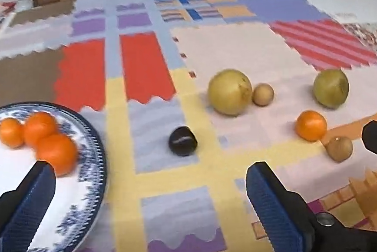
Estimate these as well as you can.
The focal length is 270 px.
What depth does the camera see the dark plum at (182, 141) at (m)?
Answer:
0.239 metres
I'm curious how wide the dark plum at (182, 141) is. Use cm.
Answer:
2.6 centimetres
